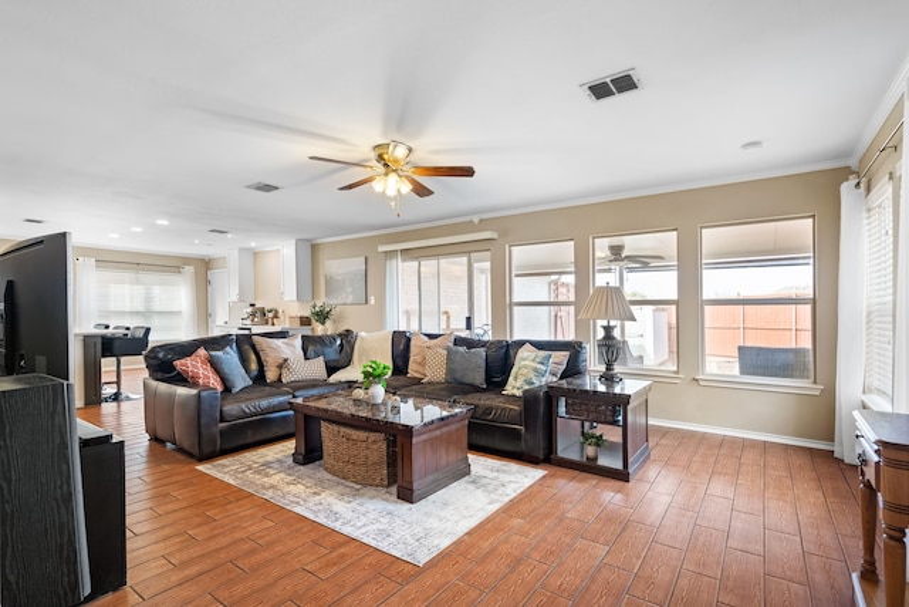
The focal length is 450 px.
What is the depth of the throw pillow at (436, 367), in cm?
471.1
